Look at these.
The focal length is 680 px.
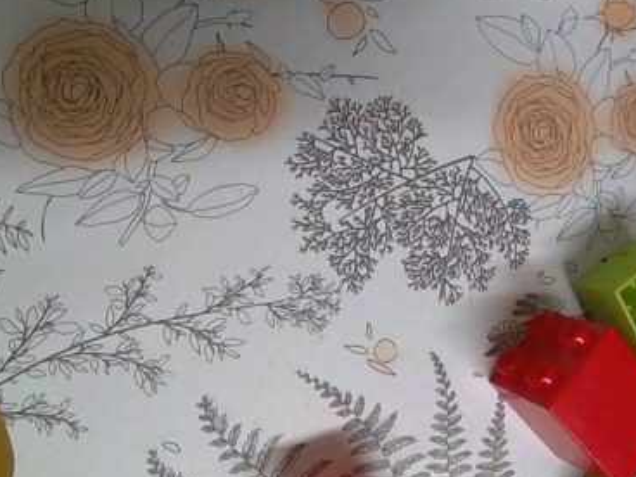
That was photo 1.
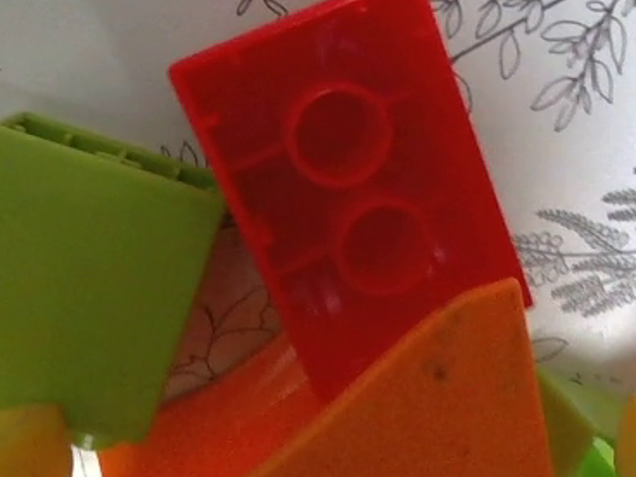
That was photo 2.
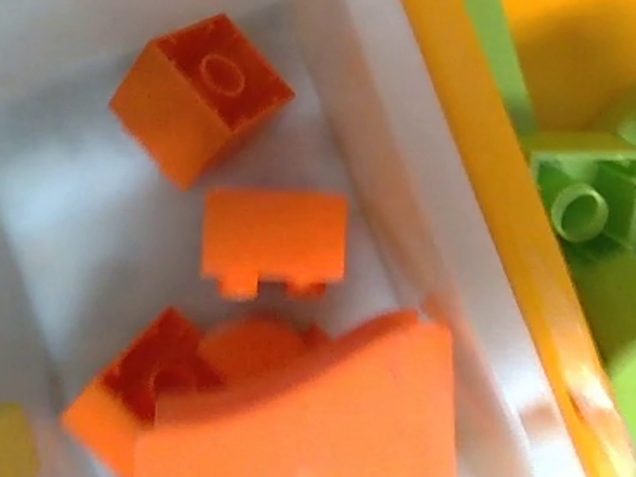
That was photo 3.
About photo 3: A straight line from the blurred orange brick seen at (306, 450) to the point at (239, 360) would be 38 mm long.
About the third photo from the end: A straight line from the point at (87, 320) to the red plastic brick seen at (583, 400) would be 141 mm long.
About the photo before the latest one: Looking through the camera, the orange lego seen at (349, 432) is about 86 mm away.
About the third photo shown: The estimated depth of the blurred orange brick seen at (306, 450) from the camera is 136 mm.
